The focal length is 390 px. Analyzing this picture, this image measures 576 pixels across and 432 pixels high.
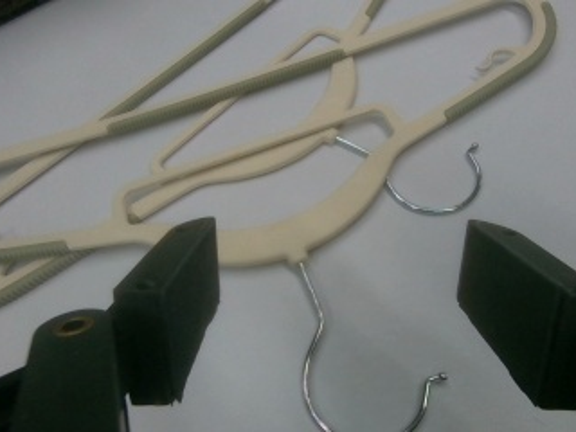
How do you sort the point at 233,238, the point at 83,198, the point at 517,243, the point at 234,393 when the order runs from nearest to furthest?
the point at 517,243 < the point at 234,393 < the point at 233,238 < the point at 83,198

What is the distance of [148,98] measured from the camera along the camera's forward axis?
25.0 cm

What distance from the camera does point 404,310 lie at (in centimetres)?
16.0

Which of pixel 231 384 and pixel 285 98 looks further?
pixel 285 98

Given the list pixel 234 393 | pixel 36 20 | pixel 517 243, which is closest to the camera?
pixel 517 243

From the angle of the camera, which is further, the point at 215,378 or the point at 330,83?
the point at 330,83

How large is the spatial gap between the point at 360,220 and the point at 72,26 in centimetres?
27.7

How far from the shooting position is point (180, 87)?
25.1 cm

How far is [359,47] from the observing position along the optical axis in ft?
0.807

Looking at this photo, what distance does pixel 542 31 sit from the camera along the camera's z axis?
22.6cm

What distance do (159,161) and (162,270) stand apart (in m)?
0.155

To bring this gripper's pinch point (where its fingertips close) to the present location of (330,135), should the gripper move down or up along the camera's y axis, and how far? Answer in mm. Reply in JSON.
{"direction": "up", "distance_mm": 52}

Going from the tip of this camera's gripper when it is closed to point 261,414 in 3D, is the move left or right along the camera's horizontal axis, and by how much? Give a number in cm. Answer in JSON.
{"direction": "left", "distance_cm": 2.3}

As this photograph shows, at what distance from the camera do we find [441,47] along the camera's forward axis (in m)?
0.239

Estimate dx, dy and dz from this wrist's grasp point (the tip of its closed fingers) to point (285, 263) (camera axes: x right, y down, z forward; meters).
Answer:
(-0.014, 0.013, 0.066)

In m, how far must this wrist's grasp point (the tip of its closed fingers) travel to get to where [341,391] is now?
0.068

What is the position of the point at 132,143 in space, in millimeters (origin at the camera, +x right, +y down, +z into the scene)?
(-90, -43, 231)

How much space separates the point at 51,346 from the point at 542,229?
0.186 meters

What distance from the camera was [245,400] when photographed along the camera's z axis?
0.150 m

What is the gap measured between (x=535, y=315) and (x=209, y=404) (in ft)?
0.405

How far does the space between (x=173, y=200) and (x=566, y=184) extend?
193 millimetres

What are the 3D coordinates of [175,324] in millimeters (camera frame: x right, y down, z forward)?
(-21, 20, 73)

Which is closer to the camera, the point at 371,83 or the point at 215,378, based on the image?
the point at 215,378

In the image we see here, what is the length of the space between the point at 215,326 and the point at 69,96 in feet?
0.635

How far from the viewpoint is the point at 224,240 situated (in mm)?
187

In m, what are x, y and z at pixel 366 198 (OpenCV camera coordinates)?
(0.038, -0.008, 0.186)

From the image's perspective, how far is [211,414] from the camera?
0.149 m
